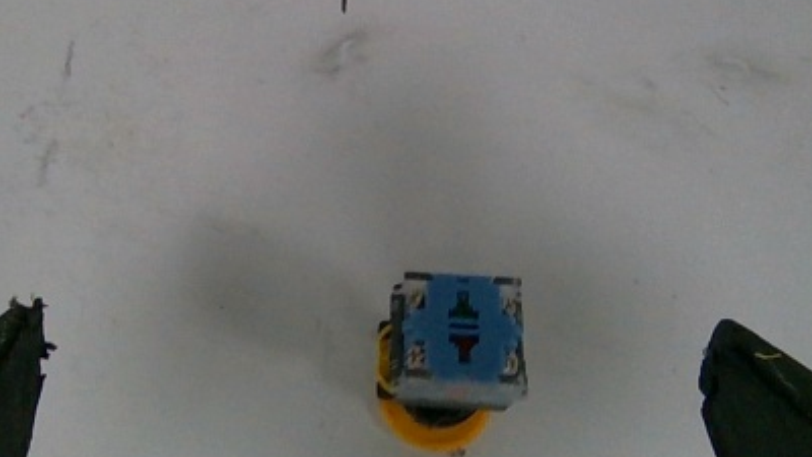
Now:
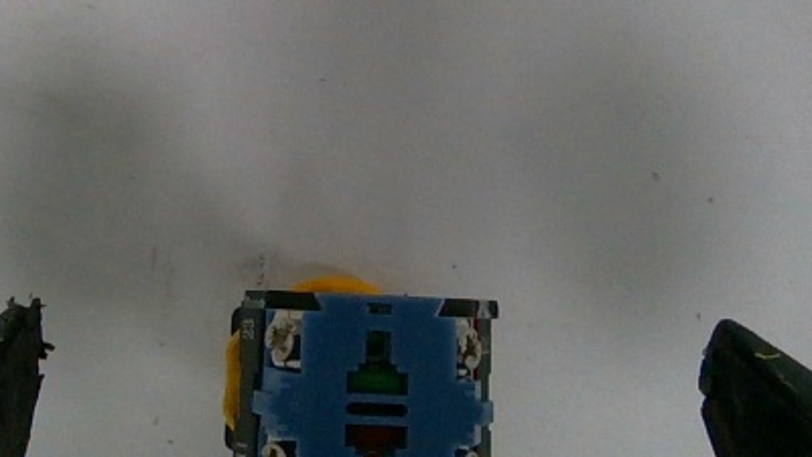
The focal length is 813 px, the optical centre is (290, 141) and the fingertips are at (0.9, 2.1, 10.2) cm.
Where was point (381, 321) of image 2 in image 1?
[463, 286]
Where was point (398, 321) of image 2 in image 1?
[472, 286]
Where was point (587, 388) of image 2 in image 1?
[601, 416]
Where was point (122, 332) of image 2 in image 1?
[297, 369]
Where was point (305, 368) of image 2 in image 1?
[427, 308]
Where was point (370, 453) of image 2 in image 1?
[462, 346]
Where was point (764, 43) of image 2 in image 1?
[700, 201]
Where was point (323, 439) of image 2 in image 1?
[438, 340]
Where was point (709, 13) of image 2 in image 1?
[662, 183]
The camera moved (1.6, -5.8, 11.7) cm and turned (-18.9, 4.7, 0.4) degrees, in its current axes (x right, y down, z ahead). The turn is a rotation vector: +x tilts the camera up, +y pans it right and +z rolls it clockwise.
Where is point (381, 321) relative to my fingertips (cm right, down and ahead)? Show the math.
Same point in image 1: (463, 286)
Lens distortion: small
Without the rotation = (463, 286) rotated by (18.9, -4.7, -0.4) degrees = (393, 14)
Disparity in y = 14 - 321 = -307 px
Pixels from centre = 14 - 141 = -127 px
Depth = (focal length · move down - pixels from centre · move ahead) / disparity = (813 · (-5.8) - (-127) · 11.7) / (-307) = (-4715.4 - (-1485.9)) / (-307) = -3229.5 / (-307) = 10.5 cm
Right of the camera = (x - centre x) · depth / focal length = (381 - 290) · 10.5 / 813 = 1.2 cm
Down from the camera = (y - centre y) · depth / focal length = (321 - 141) · 10.5 / 813 = 2.3 cm
From the fingertips = (right, down, depth) - fingertips = (1.2, 2.3, 10.5) - (0.9, 2.1, 10.2) = (0.3, 0.2, 0.3) cm
Between the fingers? yes
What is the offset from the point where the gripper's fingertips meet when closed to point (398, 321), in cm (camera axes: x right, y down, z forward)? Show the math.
Same point in image 1: (472, 286)
Lens distortion: small
Without the rotation = (472, 286) rotated by (18.9, -4.7, -0.4) degrees = (402, 14)
Disparity in y = 14 - 321 = -307 px
Pixels from centre = 14 - 141 = -127 px
Depth = (focal length · move down - pixels from centre · move ahead) / disparity = (813 · (-5.8) - (-127) · 11.7) / (-307) = (-4715.4 - (-1485.9)) / (-307) = -3229.5 / (-307) = 10.5 cm
Right of the camera = (x - centre x) · depth / focal length = (398 - 290) · 10.5 / 813 = 1.4 cm
Down from the camera = (y - centre y) · depth / focal length = (321 - 141) · 10.5 / 813 = 2.3 cm
From the fingertips = (right, down, depth) - fingertips = (1.4, 2.3, 10.5) - (0.9, 2.1, 10.2) = (0.5, 0.2, 0.3) cm
Between the fingers? yes
